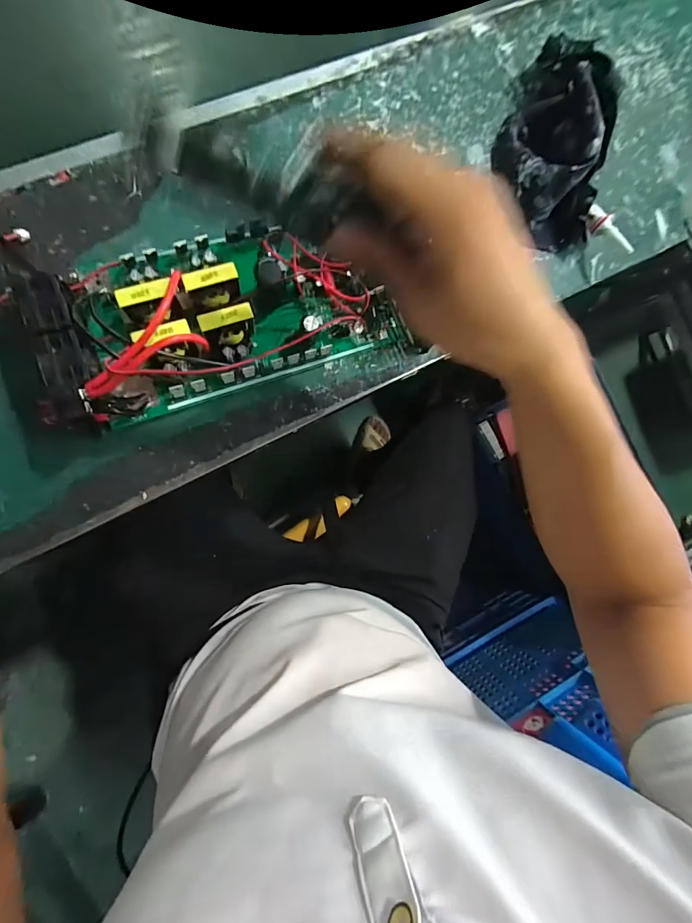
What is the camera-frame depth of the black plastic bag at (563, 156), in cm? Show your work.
Edge pixels: (590, 40), (540, 251)
Physical size parallel to the image plane ~ 19.9 cm
Size in pixels = sqrt((590 - 540)**2 + (251 - 40)**2) = 217 px
Focal length ~ 390 px
Depth = focal length * physical size / size in pixels = 390 * 19.9 / 217 = 35.8 cm
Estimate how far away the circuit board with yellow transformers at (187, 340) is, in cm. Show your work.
Edge pixels: (23, 351), (413, 337)
Physical size parallel to the image plane ~ 30.8 cm
Size in pixels = sqrt((413 - 23)**2 + (351 - 337)**2) = 390 px
Depth = focal length * physical size / size in pixels = 390 * 30.8 / 390 = 30.8 cm
